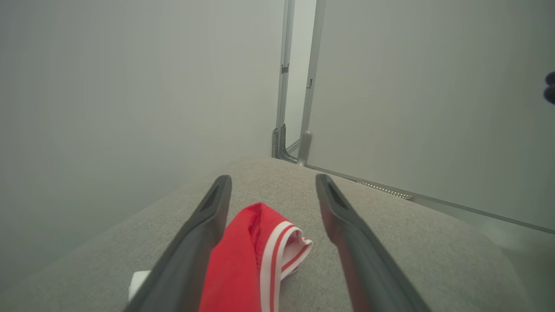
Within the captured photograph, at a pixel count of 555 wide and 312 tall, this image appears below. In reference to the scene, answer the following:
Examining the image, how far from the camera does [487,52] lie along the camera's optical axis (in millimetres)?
491

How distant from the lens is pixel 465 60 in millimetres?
516

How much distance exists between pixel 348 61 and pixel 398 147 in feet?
1.016

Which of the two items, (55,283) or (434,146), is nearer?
(55,283)

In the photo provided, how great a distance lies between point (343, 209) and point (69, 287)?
0.271 metres

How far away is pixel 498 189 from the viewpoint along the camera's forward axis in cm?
59.2

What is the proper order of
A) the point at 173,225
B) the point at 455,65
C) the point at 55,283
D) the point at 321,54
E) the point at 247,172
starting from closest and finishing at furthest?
the point at 55,283
the point at 173,225
the point at 247,172
the point at 455,65
the point at 321,54

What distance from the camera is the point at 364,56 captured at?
24.27 inches

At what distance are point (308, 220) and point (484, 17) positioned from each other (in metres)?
0.638

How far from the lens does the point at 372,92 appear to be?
0.644 meters

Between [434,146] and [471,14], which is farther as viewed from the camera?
[434,146]

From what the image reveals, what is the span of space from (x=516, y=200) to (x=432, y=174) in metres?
0.231

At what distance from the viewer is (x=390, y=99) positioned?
24.70 inches

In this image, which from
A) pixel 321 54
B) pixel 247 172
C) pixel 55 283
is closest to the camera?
pixel 55 283

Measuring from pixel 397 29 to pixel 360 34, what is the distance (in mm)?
93

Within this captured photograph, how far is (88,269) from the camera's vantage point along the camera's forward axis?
21.1 cm

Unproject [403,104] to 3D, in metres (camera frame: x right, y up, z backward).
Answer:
(0.365, 0.177, -0.618)

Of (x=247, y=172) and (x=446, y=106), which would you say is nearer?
(x=247, y=172)

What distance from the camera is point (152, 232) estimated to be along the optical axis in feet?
0.873

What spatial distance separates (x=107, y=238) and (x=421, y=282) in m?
0.387

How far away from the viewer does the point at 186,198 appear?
1.107 feet

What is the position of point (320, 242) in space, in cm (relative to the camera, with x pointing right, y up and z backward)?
(5.6, -10.4, -28.3)

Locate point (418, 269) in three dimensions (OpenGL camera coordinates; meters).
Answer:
(0.180, -0.136, -0.268)
